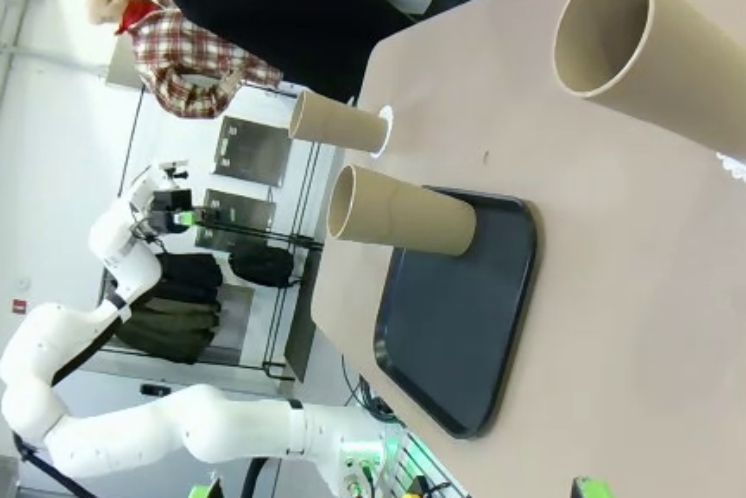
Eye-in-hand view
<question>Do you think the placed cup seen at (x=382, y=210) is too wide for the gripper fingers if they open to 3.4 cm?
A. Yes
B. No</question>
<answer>A. Yes</answer>
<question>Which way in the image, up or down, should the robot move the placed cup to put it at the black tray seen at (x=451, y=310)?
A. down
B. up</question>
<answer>A. down</answer>
